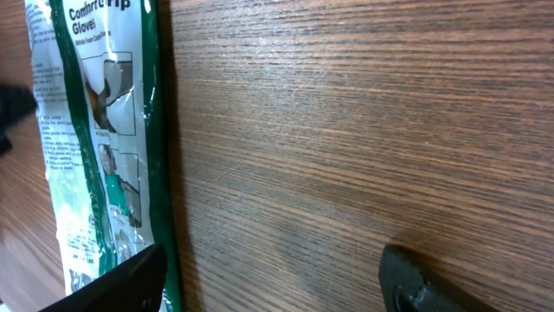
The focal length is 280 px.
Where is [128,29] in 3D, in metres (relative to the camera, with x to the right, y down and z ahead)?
(-0.067, -0.057, 0.127)

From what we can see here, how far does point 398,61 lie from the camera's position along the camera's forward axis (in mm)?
83

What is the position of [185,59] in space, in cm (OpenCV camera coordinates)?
(-4.1, -4.4, 12.9)

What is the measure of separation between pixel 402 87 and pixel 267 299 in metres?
0.108

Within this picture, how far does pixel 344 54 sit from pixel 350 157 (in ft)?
0.112

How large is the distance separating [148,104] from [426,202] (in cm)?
12.2

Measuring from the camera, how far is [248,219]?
0.128 meters

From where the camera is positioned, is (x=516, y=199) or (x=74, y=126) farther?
(x=74, y=126)

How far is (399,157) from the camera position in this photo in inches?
3.47

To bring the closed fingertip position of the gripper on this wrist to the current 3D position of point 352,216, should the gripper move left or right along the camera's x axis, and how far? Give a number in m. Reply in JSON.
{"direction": "right", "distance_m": 0.028}

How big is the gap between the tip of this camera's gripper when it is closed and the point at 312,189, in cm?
2.9

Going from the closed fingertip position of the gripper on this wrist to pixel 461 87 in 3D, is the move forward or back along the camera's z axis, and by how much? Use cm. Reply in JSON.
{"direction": "back", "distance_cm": 1.9}

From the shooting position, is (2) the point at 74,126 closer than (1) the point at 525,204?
No

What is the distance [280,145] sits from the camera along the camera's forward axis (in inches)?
4.36

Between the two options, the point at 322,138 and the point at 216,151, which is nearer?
the point at 322,138

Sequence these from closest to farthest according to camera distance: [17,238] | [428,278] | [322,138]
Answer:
[428,278] < [322,138] < [17,238]

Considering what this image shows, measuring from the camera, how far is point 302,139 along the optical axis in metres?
0.105

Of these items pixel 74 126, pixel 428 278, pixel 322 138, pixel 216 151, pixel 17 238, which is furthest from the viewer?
pixel 17 238

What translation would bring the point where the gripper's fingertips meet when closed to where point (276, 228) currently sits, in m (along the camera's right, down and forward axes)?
(0.001, -0.004, 0.025)

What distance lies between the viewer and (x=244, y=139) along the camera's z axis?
120mm

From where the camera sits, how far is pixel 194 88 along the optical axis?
0.129 metres

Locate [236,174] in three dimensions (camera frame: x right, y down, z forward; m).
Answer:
(-0.017, 0.009, 0.126)

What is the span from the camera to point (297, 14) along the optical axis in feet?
0.317

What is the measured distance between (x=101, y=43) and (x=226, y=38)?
0.068 m

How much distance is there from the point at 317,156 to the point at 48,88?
184mm

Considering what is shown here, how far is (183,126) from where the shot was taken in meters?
0.138

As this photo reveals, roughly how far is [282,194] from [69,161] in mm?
159
